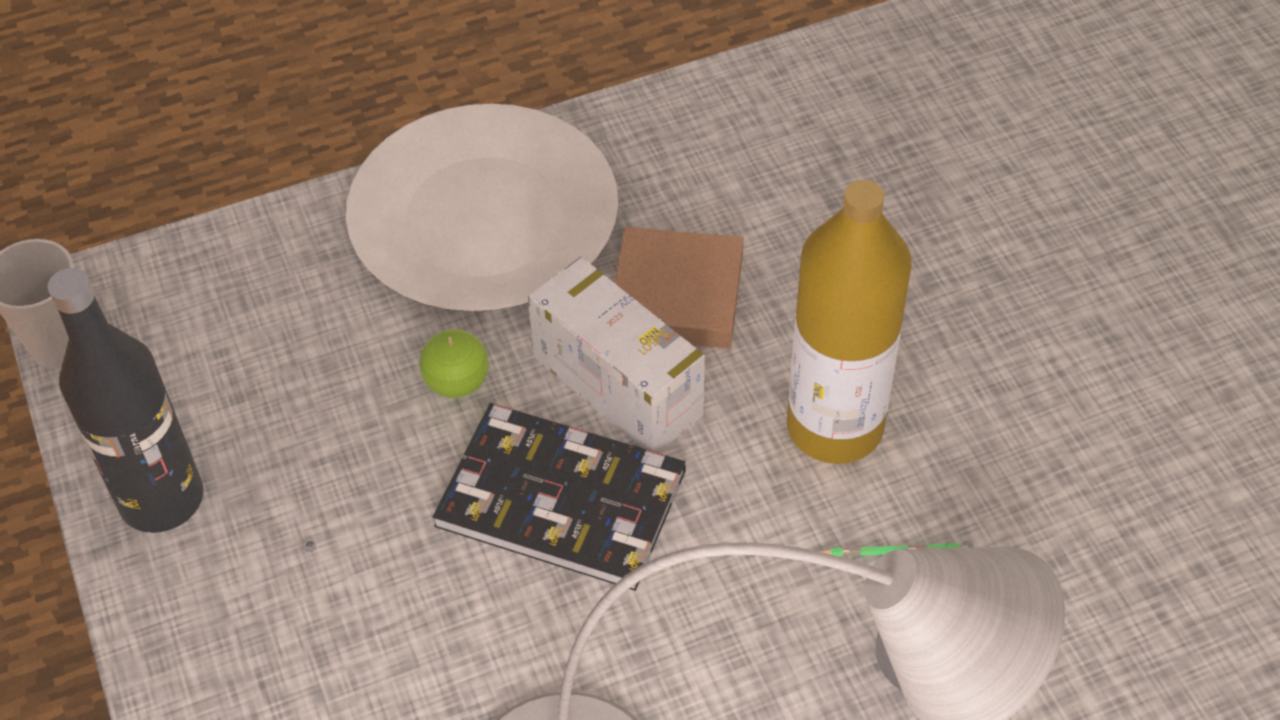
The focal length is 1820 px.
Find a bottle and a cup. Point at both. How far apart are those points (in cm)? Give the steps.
Bottle: pixel (847, 329), depth ~ 145.3 cm
Cup: pixel (30, 287), depth ~ 167.3 cm
Offset across the image ~ 72.6 cm
Depth offset = 167.3 - 145.3 = 22.0 cm
Straight-line distance = sqrt(offset across the image**2 + depth offset**2) = sqrt(72.6**2 + 22.0**2) = 75.9 cm
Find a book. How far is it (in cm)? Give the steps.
Pixel: (560, 494)
Edge pixels: (459, 462), (662, 526)
Size in the image = sqrt((662 - 459)**2 + (526 - 462)**2) = 213 px
Real size ~ 18.9 cm
Depth = focal length * real size / size in the image = 1820 * 18.9 / 213 = 161.5 cm
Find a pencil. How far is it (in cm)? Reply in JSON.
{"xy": [882, 549], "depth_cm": 155.3}
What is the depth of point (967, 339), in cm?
169.1
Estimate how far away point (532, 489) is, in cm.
158.3
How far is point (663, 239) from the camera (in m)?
1.73
